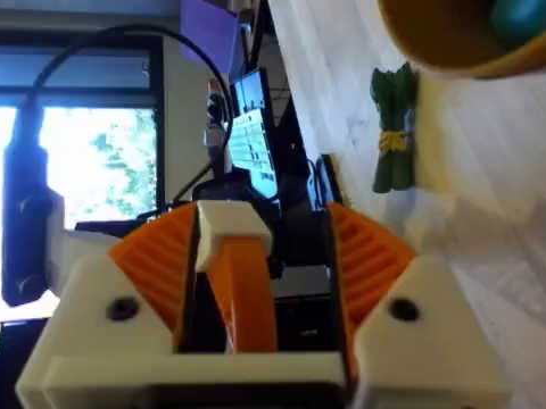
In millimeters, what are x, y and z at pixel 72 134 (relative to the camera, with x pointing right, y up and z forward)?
(-1501, 524, 3044)

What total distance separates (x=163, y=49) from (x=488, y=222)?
3.657 m

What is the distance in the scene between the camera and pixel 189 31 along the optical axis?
1872 millimetres

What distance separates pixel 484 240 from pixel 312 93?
0.360 meters

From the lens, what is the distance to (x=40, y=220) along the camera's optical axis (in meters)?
0.300

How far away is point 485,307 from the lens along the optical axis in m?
0.264

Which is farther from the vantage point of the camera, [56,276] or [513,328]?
[56,276]

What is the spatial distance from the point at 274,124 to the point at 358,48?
1.290 feet

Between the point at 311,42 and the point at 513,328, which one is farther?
the point at 311,42

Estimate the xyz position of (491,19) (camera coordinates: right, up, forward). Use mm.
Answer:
(87, 74, 168)

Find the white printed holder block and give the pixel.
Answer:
[234,222]

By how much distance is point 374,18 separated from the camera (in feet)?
1.277

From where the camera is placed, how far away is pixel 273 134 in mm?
805

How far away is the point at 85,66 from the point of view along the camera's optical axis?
10.655ft

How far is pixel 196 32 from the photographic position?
186.5cm

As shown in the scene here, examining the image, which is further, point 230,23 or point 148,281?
point 230,23

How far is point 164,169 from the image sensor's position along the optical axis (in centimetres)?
299.7

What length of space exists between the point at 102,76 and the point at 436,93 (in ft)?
11.239
